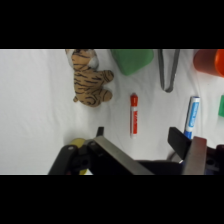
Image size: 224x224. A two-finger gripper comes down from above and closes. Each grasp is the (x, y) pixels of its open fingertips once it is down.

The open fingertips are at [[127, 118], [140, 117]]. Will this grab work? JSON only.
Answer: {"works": true}

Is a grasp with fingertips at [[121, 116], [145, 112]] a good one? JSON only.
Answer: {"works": true}

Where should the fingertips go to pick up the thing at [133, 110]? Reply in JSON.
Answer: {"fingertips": [[126, 118], [141, 117]]}

